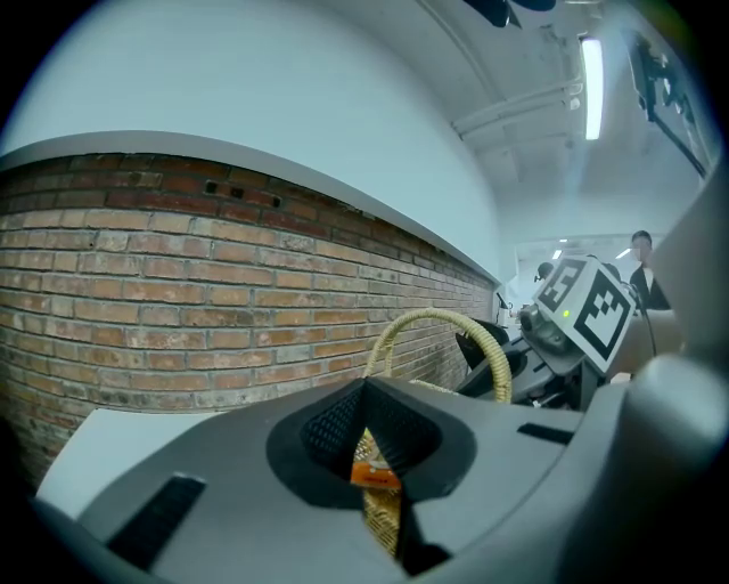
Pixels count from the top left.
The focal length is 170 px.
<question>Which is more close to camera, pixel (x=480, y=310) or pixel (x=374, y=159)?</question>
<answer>pixel (x=374, y=159)</answer>
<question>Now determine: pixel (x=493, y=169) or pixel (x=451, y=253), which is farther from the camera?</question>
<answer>pixel (x=493, y=169)</answer>
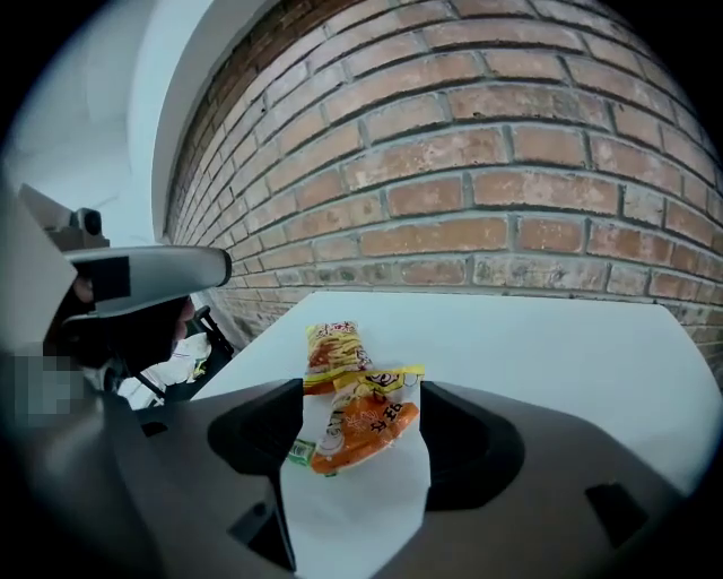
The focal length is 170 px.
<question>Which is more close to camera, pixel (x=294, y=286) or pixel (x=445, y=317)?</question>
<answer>pixel (x=445, y=317)</answer>
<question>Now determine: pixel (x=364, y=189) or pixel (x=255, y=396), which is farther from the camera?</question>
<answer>pixel (x=364, y=189)</answer>
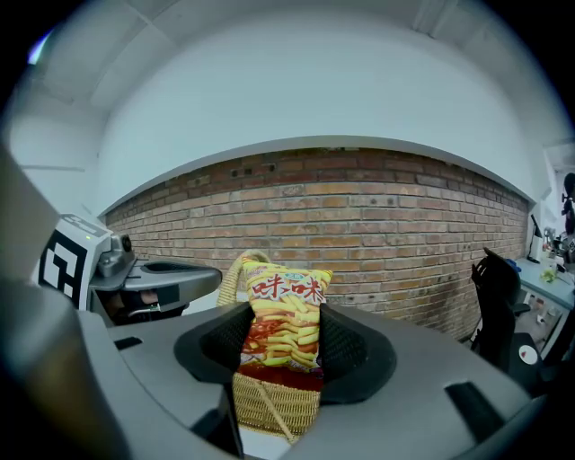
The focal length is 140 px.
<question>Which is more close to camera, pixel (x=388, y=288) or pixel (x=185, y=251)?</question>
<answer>pixel (x=388, y=288)</answer>
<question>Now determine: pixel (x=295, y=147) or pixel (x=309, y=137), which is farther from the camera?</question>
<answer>pixel (x=295, y=147)</answer>
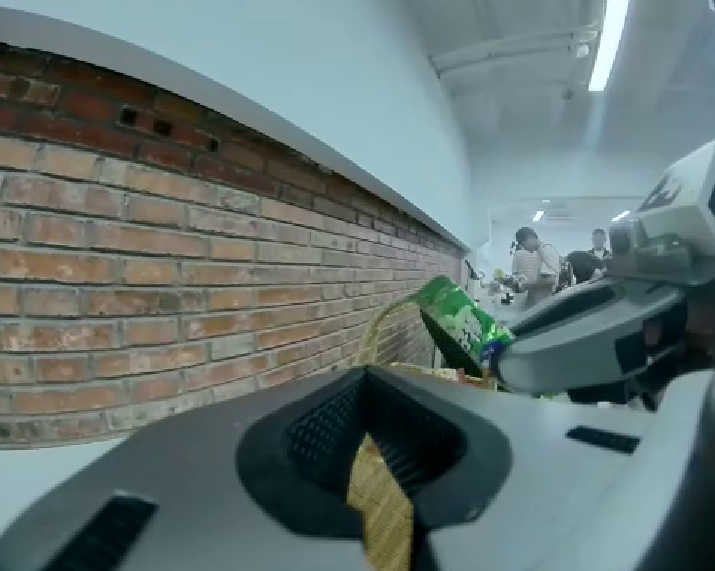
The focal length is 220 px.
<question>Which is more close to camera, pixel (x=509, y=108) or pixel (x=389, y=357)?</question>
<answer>pixel (x=389, y=357)</answer>
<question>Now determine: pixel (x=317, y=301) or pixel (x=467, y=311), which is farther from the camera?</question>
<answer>pixel (x=317, y=301)</answer>
